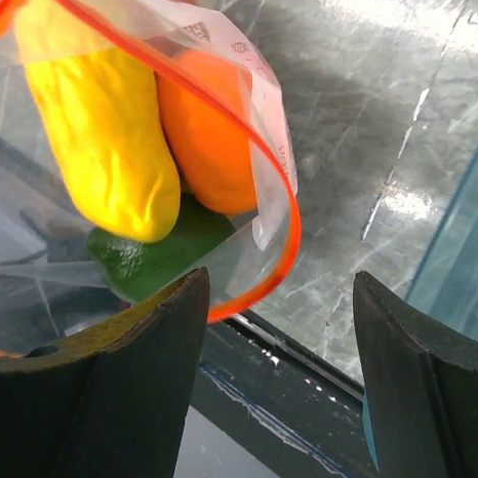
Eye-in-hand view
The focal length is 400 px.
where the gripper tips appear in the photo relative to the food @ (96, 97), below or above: Below.
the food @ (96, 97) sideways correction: Left: 67 mm.
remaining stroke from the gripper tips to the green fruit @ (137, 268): 33 mm.
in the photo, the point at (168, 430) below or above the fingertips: Below.
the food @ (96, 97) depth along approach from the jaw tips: 50 mm.
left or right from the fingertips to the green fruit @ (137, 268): Left.
